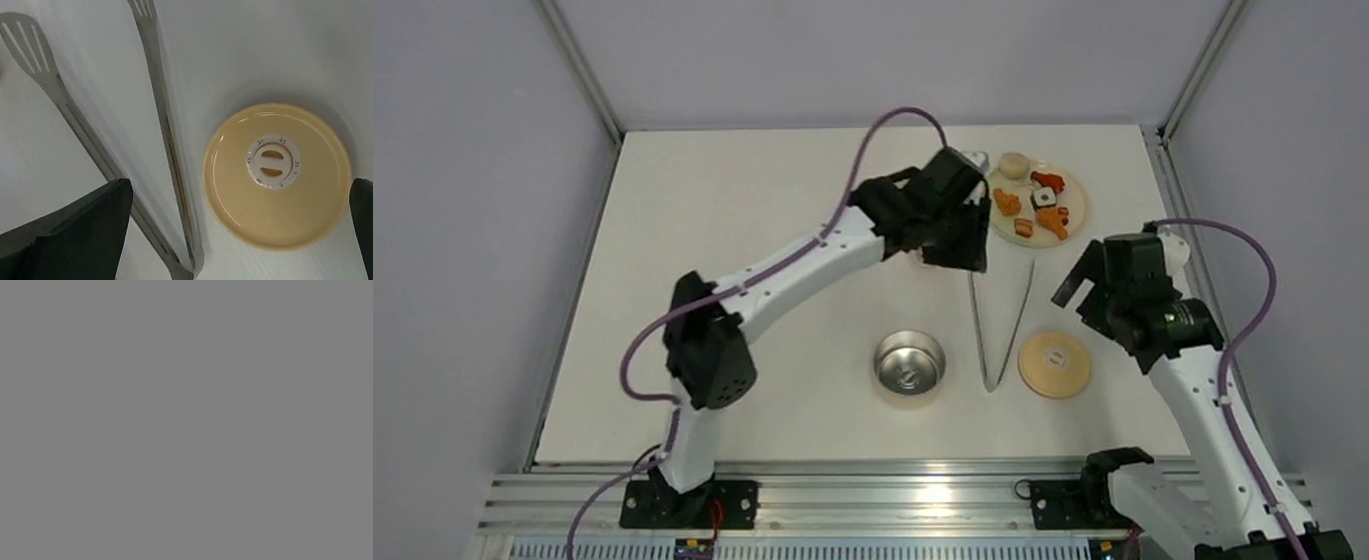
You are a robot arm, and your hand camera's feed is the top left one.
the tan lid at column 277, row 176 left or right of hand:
right
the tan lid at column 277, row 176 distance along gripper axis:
3 inches
